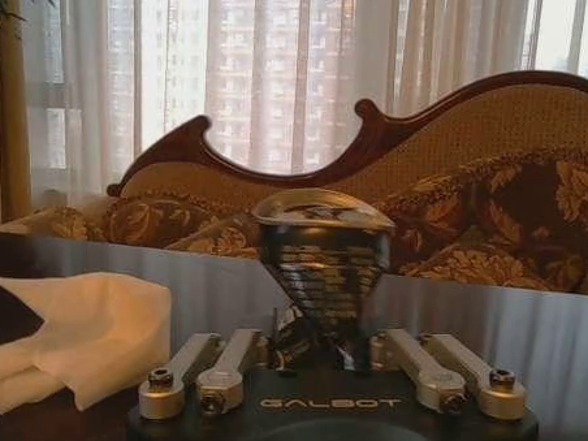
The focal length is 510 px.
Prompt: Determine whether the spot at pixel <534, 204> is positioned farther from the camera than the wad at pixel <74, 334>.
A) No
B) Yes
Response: B

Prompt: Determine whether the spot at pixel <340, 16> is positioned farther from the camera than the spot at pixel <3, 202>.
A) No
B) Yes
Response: A

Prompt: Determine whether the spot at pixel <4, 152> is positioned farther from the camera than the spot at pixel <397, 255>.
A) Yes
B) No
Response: A

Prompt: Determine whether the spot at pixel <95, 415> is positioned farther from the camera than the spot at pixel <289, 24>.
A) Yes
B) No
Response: B

